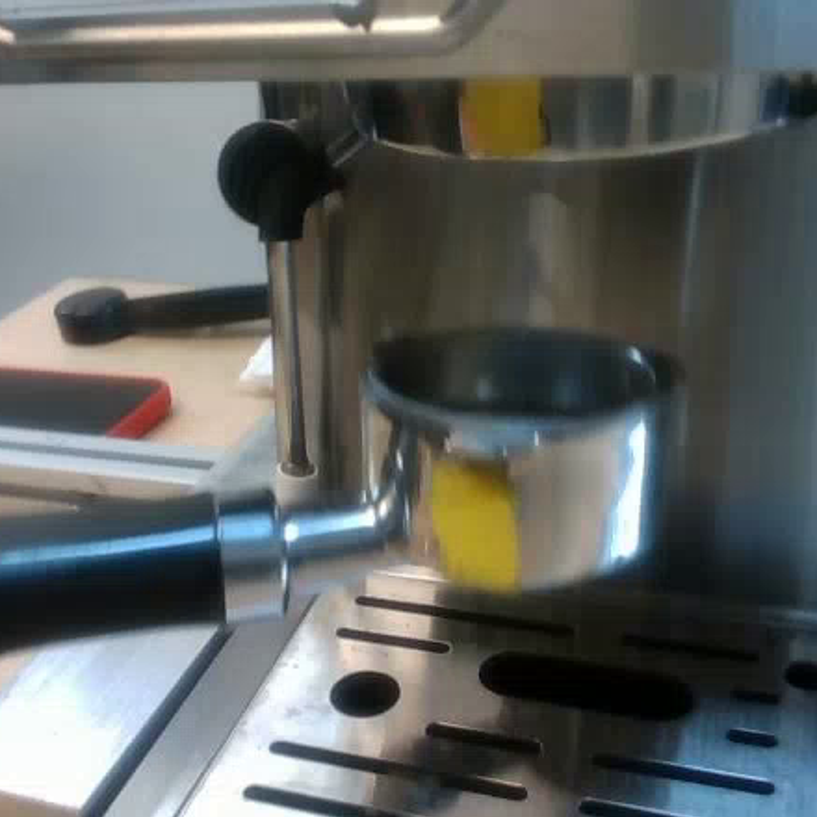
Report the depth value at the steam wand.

Approx. 32.1 cm.

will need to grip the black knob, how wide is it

Approx. 2.7 cm.

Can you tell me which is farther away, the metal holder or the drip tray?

The drip tray.

